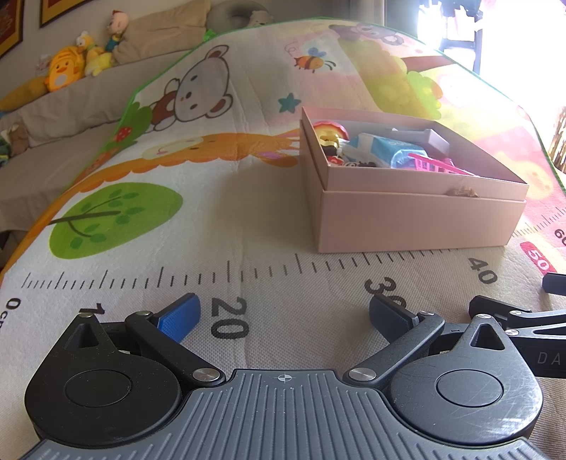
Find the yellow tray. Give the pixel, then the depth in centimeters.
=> No yellow tray in this image
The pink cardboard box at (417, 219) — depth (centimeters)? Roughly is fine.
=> 17
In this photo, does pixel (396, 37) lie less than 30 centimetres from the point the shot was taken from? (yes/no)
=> No
